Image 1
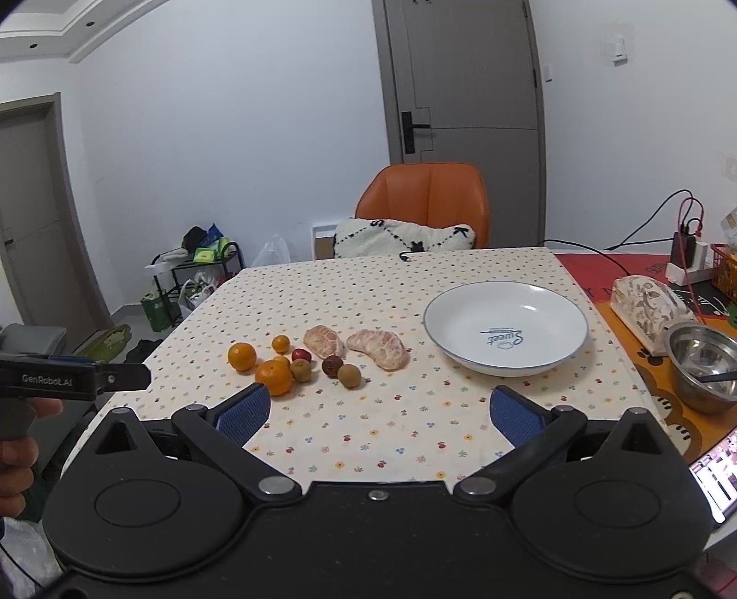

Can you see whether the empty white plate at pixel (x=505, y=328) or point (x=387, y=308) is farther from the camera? point (x=387, y=308)
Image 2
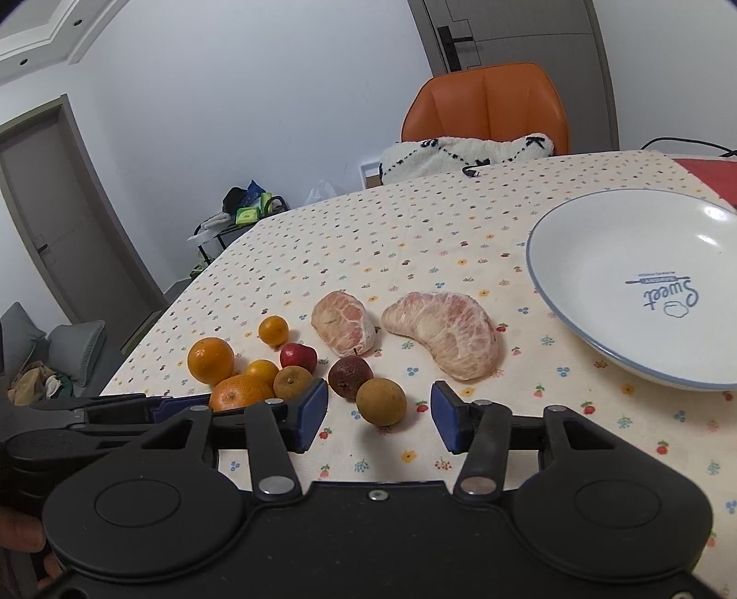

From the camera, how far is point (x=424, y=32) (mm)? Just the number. 1195
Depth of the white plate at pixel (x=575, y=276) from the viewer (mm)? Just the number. 201
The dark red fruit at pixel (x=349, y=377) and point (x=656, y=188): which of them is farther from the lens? point (x=656, y=188)
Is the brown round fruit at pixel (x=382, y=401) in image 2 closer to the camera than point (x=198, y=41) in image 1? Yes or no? yes
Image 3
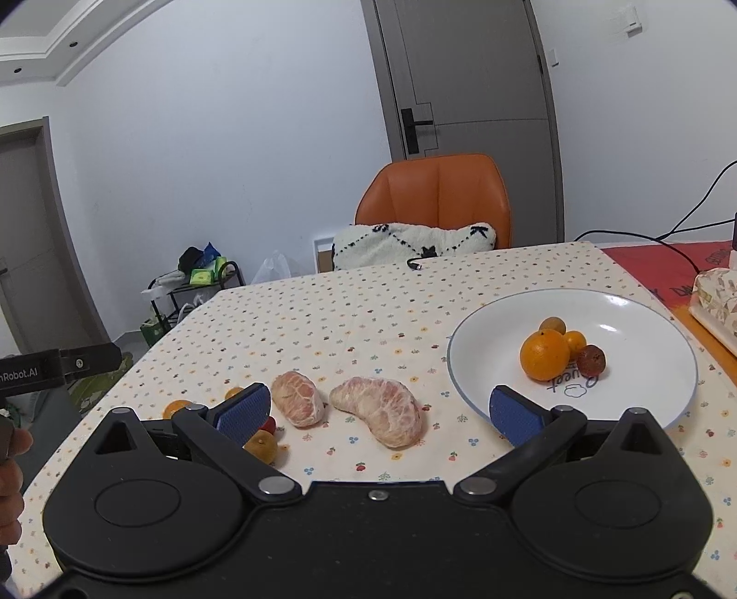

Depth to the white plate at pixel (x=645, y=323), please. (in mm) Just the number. 237
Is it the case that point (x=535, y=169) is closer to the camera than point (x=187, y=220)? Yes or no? yes
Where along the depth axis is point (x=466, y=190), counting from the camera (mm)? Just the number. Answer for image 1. 1018
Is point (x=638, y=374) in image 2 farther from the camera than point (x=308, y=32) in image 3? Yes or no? no
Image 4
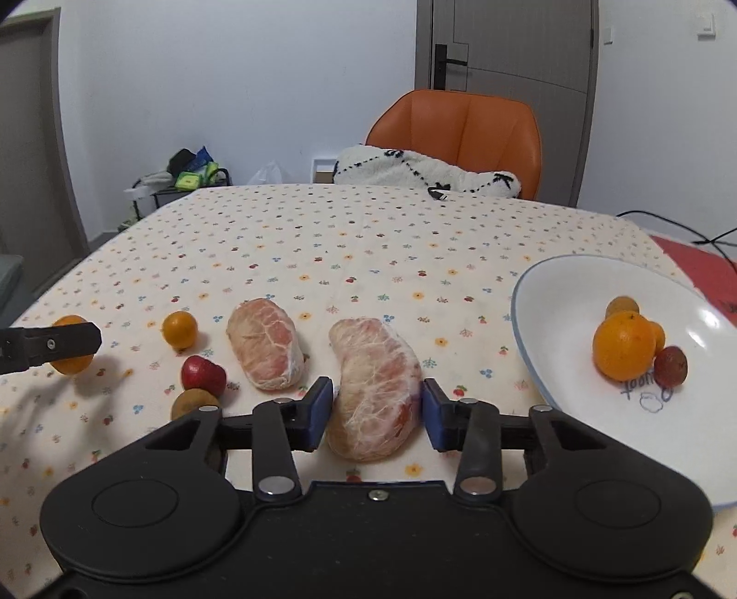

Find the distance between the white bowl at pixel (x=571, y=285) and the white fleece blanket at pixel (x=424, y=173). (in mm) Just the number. 626
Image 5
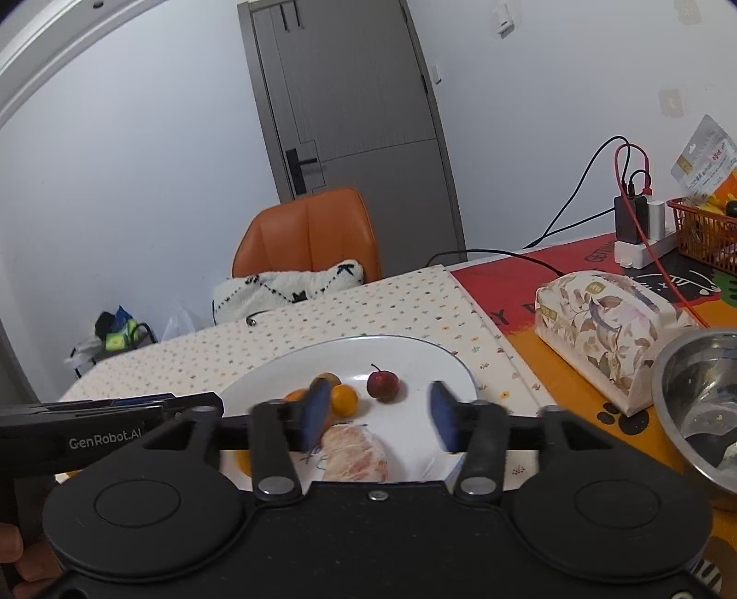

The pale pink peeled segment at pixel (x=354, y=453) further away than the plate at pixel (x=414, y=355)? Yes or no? no
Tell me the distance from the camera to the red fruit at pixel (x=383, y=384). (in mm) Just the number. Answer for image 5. 247
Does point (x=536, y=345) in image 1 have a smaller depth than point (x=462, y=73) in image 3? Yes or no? yes
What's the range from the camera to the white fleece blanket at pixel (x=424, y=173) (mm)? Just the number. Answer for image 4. 762
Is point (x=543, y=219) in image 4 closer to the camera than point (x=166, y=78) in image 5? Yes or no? yes
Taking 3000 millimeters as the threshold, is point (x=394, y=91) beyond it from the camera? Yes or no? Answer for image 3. no
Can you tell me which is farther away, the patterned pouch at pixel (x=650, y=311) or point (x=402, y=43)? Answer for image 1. point (x=402, y=43)
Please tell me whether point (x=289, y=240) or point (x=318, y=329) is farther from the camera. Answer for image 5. point (x=289, y=240)
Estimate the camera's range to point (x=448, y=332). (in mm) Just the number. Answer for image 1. 427
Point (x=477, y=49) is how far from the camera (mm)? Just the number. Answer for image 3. 1299
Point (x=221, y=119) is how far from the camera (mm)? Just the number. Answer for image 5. 1418
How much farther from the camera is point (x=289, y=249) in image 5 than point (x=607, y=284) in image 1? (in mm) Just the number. 462
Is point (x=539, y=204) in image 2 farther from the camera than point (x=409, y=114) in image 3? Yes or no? no
